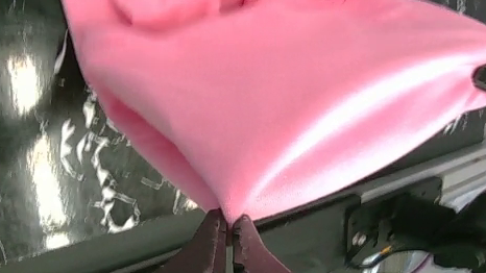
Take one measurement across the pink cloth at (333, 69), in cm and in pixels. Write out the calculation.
Actual size ~ 23.5 cm
Edges: (82, 69), (474, 69)
Size in pixels = 474 - 82 = 392 px
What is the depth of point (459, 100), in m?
0.242
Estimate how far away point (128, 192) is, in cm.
29.9
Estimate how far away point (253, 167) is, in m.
0.150
